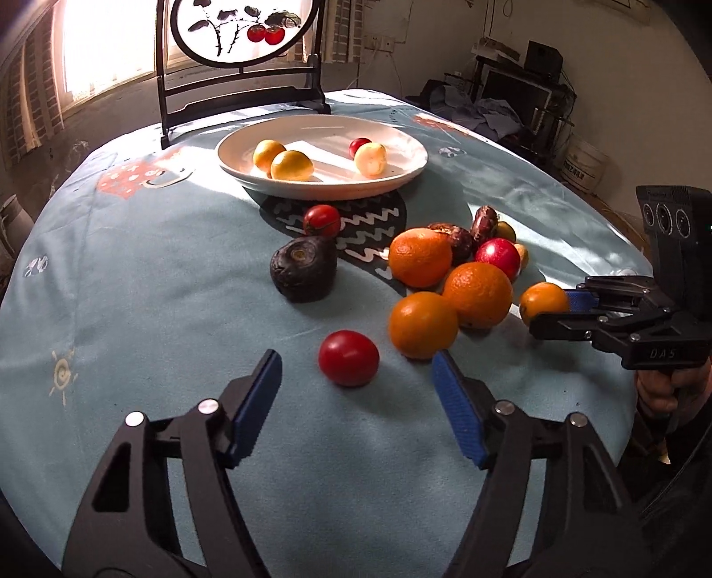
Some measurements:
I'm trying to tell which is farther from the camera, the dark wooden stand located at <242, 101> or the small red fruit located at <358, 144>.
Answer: dark wooden stand
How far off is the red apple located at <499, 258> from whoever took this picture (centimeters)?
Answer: 18.0
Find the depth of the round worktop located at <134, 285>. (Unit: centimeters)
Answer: 16.1
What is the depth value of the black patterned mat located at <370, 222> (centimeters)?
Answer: 24.3
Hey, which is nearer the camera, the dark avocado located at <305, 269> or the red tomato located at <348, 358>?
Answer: red tomato
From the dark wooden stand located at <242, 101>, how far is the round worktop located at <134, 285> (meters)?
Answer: 0.486
